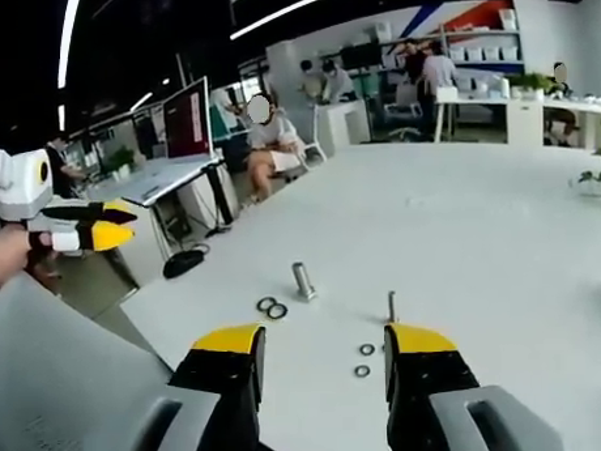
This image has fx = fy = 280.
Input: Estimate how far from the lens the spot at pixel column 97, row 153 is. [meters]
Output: Depth: 3.46 m.
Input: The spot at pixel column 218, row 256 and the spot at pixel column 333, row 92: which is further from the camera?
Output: The spot at pixel column 333, row 92 sits farther back.
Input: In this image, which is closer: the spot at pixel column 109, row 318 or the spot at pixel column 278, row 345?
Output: The spot at pixel column 278, row 345 sits closer.
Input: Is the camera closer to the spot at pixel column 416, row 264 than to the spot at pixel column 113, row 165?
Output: yes
